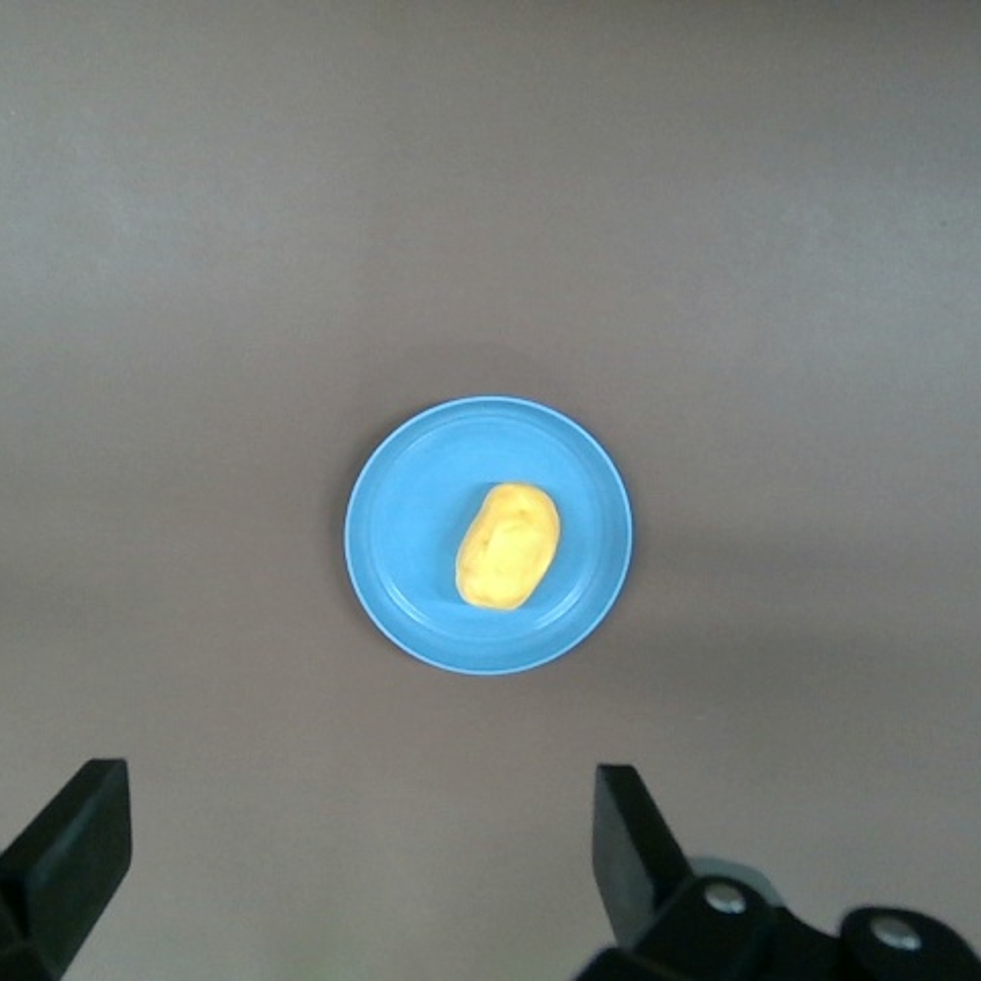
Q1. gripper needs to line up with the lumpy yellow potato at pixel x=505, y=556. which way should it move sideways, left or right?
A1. right

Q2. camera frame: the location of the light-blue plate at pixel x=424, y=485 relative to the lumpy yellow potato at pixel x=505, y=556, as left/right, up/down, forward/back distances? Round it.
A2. left: 0.05 meters, up: 0.05 meters, forward: 0.04 meters

